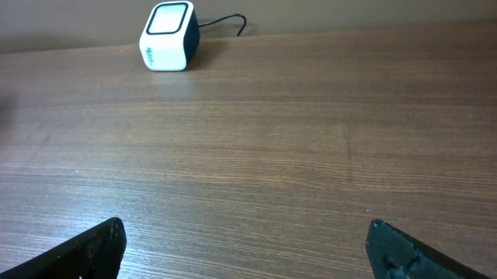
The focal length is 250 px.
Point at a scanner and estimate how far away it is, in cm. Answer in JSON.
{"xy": [168, 35], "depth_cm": 45.2}
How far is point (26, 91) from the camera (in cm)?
51.0
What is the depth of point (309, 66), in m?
0.437
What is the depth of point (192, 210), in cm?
27.0
